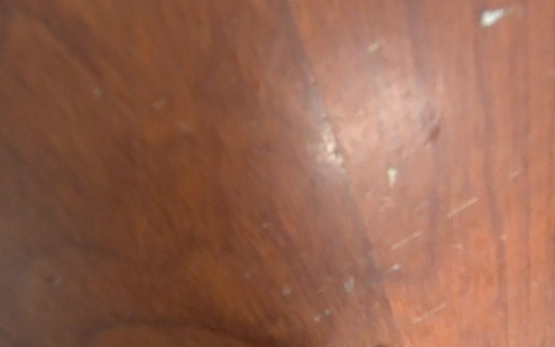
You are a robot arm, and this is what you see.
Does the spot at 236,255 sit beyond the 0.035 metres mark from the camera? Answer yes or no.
Yes
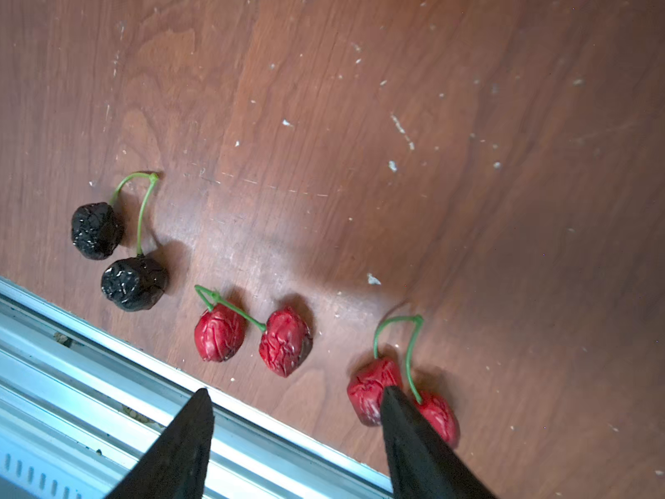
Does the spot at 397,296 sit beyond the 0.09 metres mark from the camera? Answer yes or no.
Yes
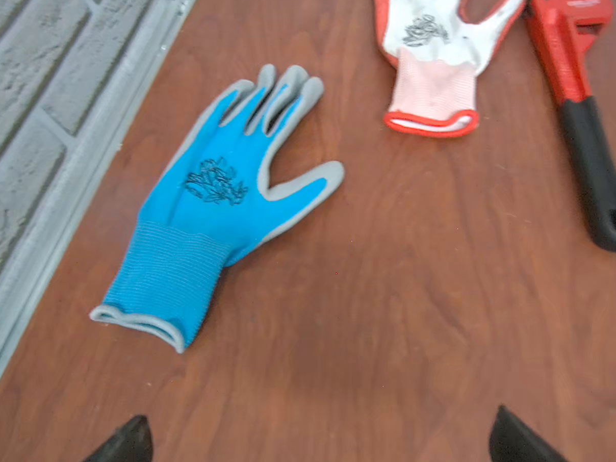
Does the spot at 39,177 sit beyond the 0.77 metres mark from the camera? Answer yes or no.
No
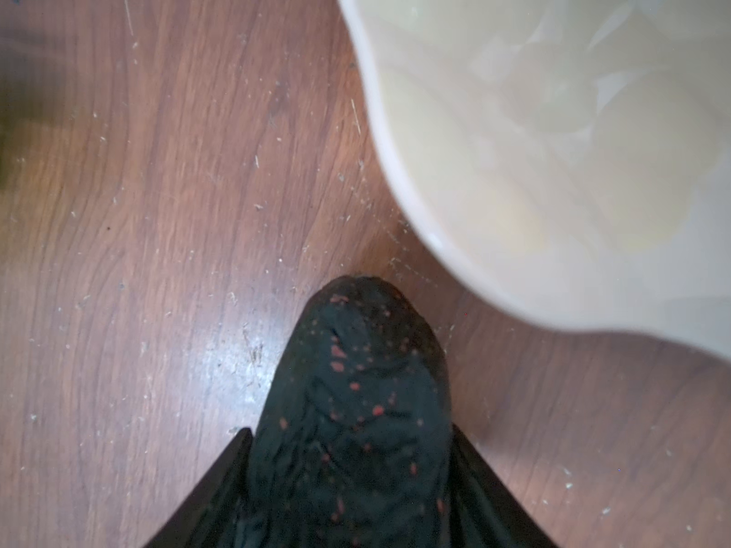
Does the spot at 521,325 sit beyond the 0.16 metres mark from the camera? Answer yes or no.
No
